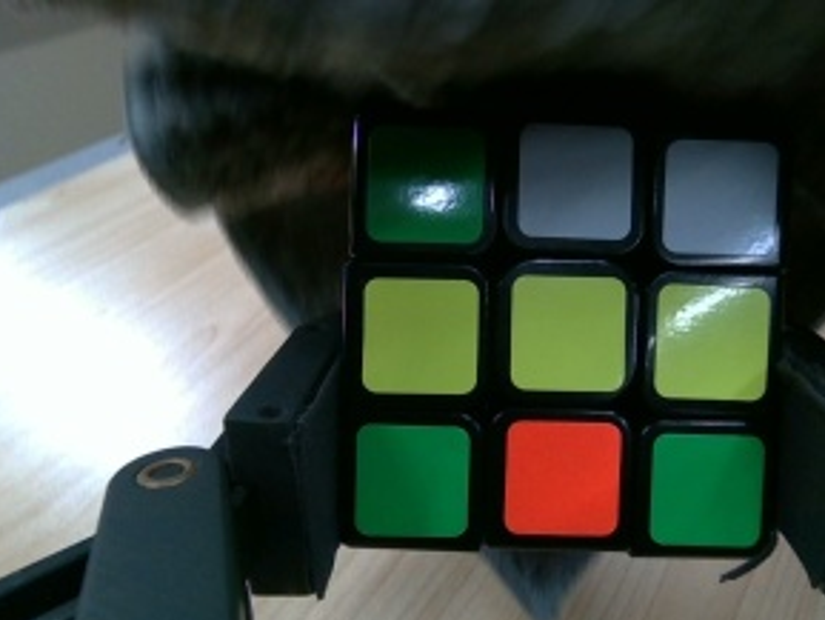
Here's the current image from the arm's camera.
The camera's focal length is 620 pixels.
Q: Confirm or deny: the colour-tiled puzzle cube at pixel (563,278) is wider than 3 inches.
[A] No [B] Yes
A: A
